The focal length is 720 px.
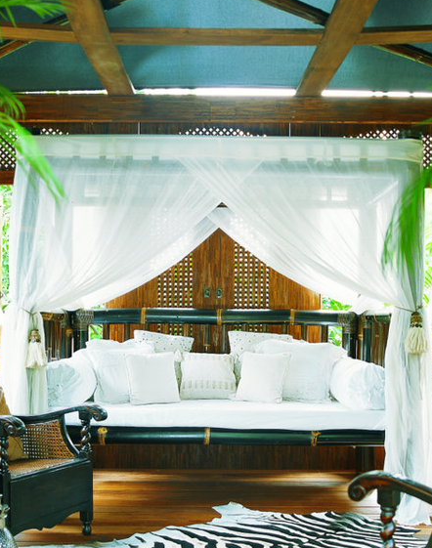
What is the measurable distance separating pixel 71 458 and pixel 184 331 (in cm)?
201

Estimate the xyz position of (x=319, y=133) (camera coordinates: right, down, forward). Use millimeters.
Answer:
(700, -954, 4892)

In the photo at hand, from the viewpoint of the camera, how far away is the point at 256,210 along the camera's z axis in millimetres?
4483

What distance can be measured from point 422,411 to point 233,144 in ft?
6.62

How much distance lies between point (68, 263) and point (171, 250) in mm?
994

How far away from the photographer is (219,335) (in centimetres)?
576

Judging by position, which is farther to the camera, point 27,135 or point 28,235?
point 28,235

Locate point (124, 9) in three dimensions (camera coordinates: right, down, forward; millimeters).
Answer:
(-571, -1654, 4533)

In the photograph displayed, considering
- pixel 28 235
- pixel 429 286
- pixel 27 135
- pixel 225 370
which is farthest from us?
pixel 429 286

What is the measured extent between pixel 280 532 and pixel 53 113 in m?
2.96

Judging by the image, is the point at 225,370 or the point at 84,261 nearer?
the point at 84,261

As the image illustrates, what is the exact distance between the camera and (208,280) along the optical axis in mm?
5857

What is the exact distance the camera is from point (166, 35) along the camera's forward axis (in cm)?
369

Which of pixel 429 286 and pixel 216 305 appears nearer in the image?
pixel 216 305

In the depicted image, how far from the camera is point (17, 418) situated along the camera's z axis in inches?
135

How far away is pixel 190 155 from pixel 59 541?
237cm

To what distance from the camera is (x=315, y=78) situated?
427 cm

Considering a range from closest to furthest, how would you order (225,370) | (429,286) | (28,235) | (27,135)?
1. (27,135)
2. (28,235)
3. (225,370)
4. (429,286)

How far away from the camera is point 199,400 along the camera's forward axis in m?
5.17

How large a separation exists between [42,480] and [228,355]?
218cm

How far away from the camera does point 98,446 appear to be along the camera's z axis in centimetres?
557

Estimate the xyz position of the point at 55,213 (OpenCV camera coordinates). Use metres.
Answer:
(-1.00, -0.38, 4.47)

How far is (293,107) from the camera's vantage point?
15.3ft
